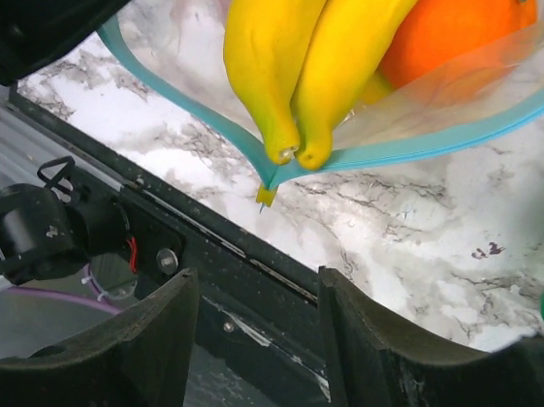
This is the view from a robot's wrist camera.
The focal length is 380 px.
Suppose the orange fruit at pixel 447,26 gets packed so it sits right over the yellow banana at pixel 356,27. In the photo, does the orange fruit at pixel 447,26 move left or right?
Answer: Left
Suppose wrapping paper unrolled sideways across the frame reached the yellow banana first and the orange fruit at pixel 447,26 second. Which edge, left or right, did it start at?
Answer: Left
